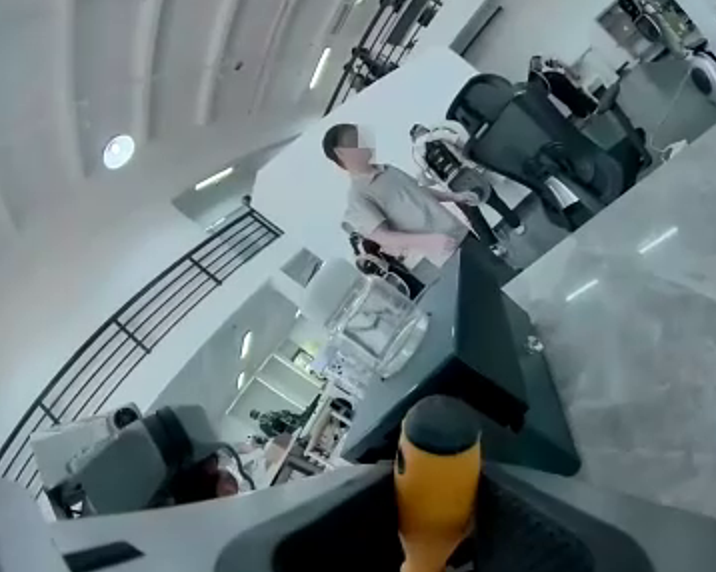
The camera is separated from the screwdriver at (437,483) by 3.0 in.
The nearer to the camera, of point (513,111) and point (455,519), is point (455,519).
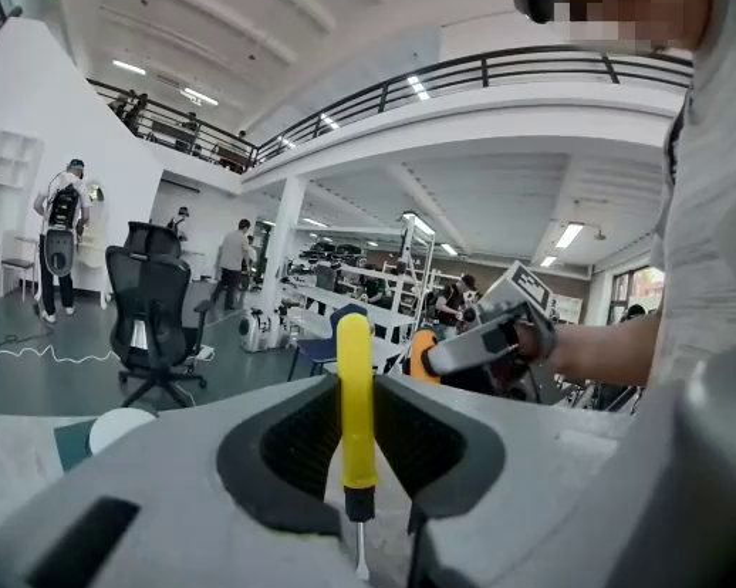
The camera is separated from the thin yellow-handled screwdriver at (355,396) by 4.3 in.
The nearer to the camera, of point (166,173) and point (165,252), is point (165,252).
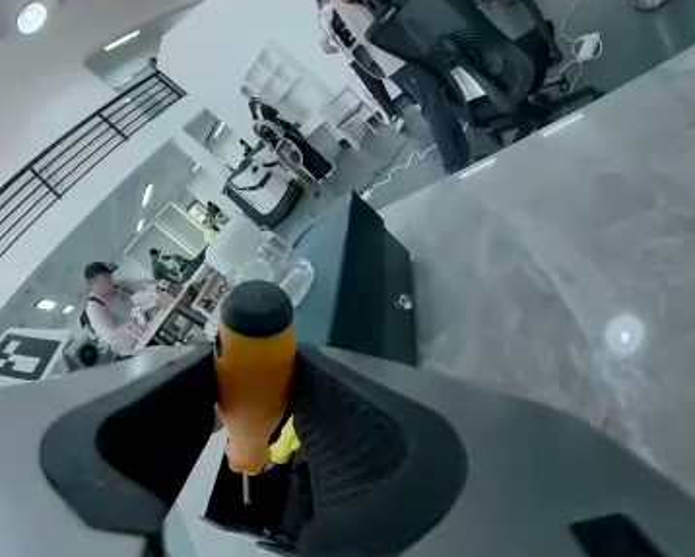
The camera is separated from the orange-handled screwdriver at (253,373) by 3.7 in.
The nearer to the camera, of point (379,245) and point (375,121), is point (379,245).
